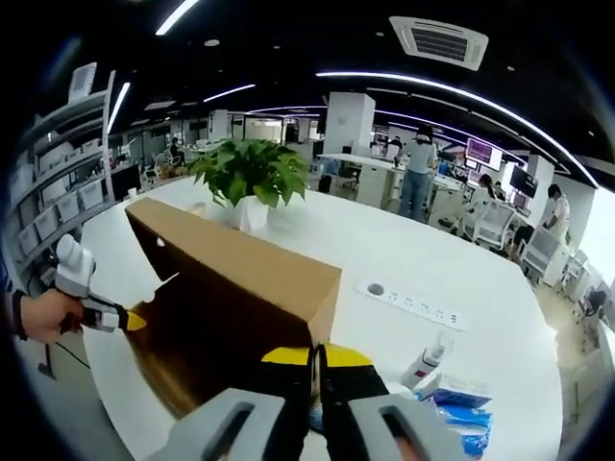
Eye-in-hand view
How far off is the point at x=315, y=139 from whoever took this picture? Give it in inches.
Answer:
213.8 inches.
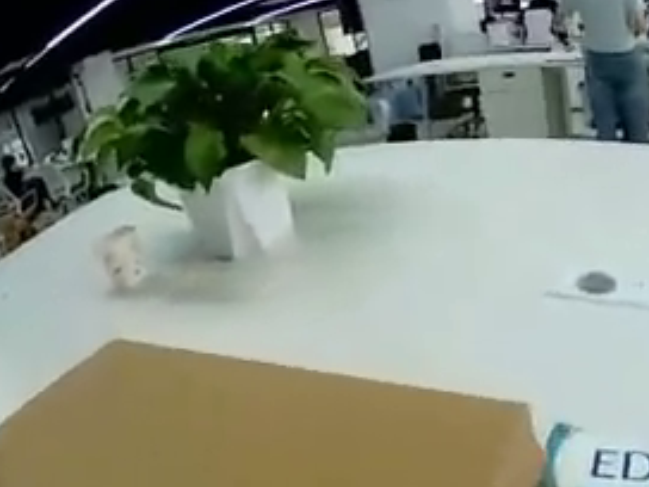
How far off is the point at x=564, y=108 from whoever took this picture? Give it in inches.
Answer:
121.1 inches.
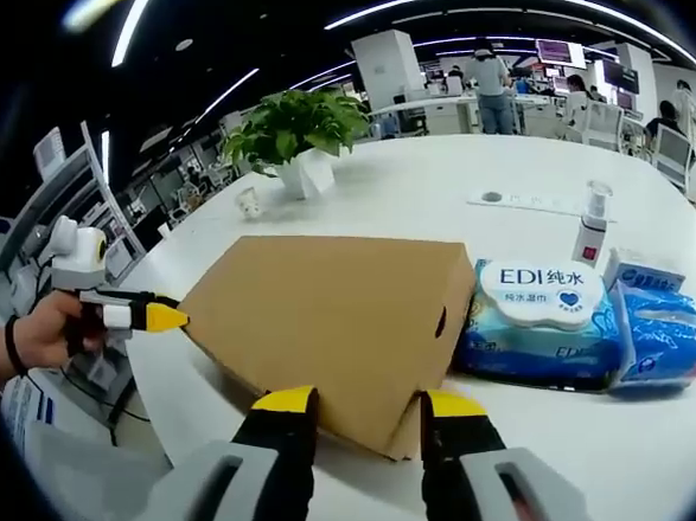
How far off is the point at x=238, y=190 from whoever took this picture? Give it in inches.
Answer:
49.5 inches.
